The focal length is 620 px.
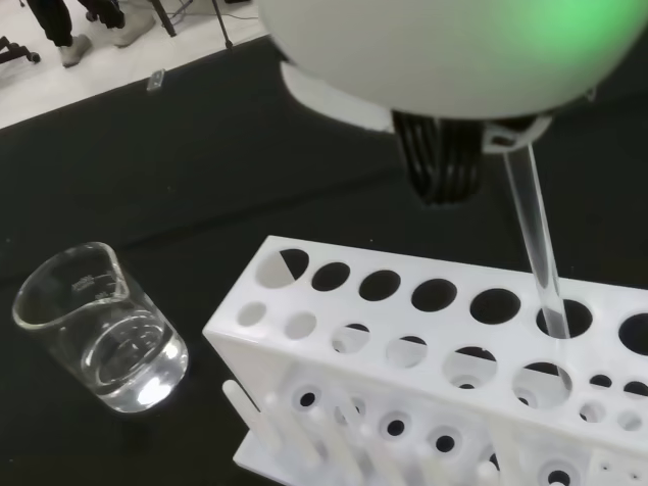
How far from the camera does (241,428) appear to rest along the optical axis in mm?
381

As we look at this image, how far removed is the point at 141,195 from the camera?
613 mm

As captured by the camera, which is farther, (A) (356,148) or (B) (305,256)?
(A) (356,148)

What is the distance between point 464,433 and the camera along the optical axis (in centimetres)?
32.7

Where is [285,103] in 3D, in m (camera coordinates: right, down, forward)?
(-0.040, -0.145, 0.648)

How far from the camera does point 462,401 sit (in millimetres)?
245

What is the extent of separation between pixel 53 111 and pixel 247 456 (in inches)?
25.28

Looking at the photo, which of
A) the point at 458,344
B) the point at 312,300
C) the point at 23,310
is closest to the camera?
the point at 458,344

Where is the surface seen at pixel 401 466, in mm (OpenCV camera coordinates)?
(40, 115, 323)

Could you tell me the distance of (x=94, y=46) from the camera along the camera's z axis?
3.285 metres

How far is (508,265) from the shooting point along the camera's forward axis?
40.2 cm

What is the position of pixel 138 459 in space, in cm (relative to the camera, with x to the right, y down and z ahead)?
(-11.5, 13.5, 39.0)

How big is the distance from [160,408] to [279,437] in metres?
0.107

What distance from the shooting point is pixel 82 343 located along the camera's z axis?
1.229 feet

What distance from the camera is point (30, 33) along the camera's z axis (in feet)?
12.689

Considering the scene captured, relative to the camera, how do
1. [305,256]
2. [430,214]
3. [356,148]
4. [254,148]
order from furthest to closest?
[254,148] → [356,148] → [430,214] → [305,256]

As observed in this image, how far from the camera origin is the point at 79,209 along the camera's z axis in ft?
2.077

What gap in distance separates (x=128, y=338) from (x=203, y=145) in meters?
0.297

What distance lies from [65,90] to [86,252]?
2.896 metres

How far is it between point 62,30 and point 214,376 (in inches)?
126.64

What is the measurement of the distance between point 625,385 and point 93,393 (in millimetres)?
319

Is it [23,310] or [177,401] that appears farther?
[177,401]

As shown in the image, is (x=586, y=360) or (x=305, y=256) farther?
(x=305, y=256)
